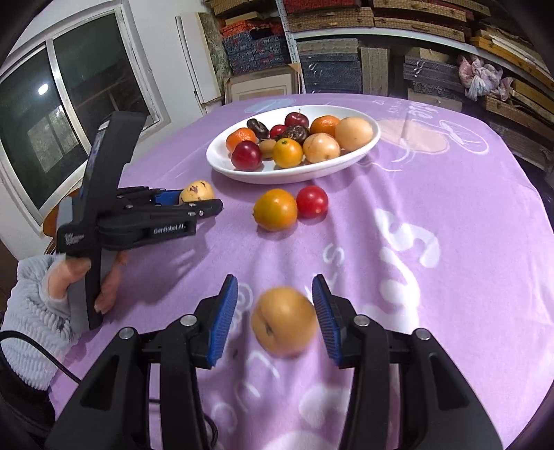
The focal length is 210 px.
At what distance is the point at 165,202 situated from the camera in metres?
0.233

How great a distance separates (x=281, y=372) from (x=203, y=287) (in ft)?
0.331

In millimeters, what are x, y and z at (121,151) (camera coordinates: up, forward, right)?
(55, 118, -110)

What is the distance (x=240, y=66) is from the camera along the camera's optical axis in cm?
134.0

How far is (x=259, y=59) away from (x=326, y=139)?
5.059ft

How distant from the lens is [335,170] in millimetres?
217

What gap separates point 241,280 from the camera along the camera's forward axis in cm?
17.5

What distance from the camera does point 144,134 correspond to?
114.9 centimetres

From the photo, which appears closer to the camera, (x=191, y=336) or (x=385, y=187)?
(x=191, y=336)

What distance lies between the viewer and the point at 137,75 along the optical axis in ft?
3.109

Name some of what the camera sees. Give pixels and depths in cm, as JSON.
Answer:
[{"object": "tan-orange round fruit", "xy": [283, 320], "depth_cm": 10.0}, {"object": "plate", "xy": [325, 170], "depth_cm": 20.9}]

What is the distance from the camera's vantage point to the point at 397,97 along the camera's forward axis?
0.978 meters

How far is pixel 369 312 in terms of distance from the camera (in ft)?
0.427

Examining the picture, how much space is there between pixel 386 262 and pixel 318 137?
6.40 inches

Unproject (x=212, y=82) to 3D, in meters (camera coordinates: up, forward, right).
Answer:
(1.156, 1.355, -0.485)

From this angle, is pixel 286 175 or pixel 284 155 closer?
pixel 286 175

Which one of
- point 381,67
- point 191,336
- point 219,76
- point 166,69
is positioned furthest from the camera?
point 219,76
